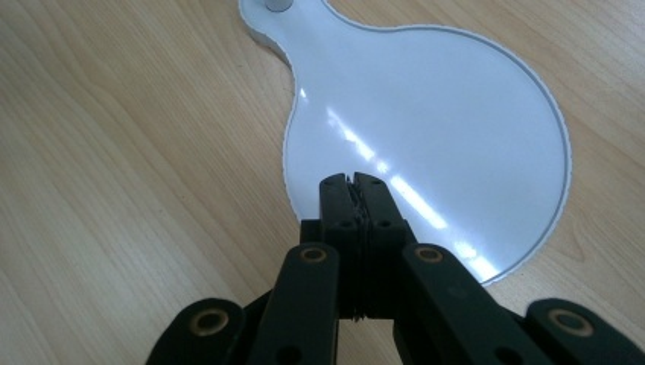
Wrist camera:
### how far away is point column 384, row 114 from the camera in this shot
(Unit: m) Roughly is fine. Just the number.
0.21

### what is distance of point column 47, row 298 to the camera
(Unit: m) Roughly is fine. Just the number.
0.23

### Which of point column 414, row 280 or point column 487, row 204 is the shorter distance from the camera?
point column 414, row 280

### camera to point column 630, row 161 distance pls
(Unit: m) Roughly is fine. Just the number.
0.20

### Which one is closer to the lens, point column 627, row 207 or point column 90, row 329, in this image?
point column 627, row 207

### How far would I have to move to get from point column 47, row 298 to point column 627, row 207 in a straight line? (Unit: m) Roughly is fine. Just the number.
0.38

